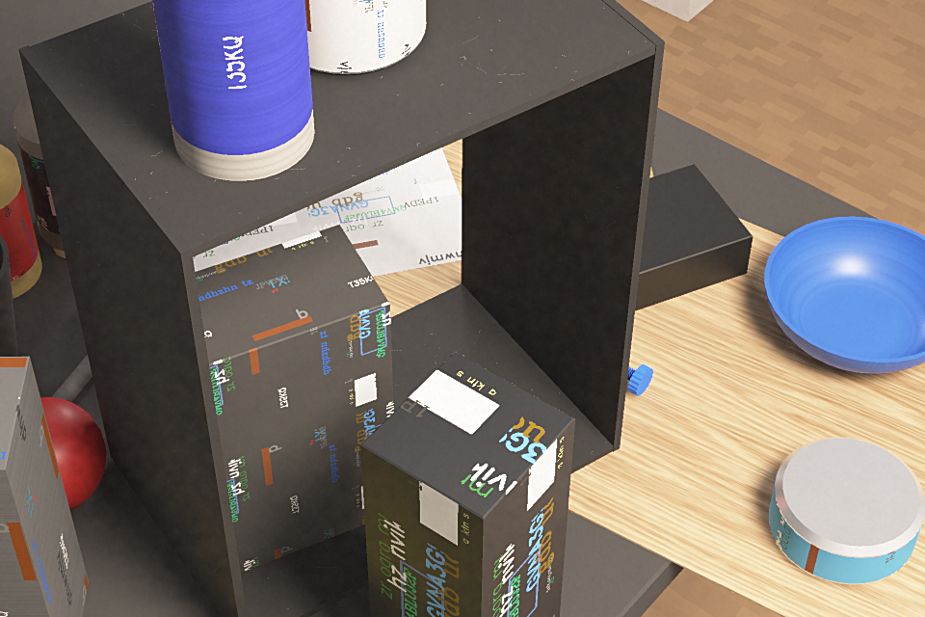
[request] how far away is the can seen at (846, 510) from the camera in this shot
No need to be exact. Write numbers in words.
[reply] thirty-nine inches
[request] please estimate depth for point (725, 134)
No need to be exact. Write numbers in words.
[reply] ninety-nine inches
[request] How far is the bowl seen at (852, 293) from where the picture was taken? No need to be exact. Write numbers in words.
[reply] forty-five inches
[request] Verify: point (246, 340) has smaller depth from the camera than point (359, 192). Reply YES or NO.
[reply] YES
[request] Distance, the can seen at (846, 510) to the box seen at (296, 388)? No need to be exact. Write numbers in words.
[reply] thirteen inches
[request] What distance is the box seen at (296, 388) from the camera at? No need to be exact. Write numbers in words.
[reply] thirty-six inches
